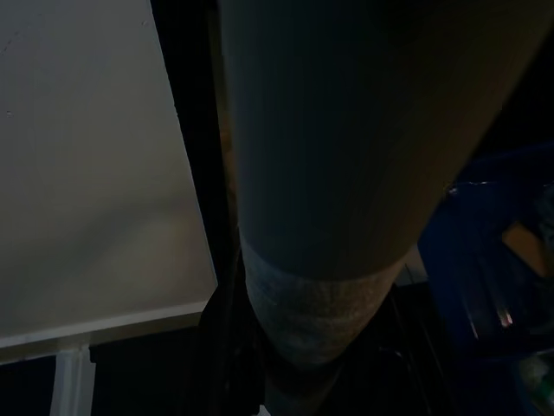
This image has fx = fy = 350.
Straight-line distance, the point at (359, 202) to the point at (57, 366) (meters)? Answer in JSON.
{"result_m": 0.94}
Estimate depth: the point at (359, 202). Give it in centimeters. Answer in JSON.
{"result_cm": 5}
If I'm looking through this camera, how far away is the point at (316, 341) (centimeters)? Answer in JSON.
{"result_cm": 6}
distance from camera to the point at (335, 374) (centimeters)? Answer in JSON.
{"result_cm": 7}
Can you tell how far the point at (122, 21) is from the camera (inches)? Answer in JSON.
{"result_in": 10}
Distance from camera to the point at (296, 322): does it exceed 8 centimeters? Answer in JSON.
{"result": false}
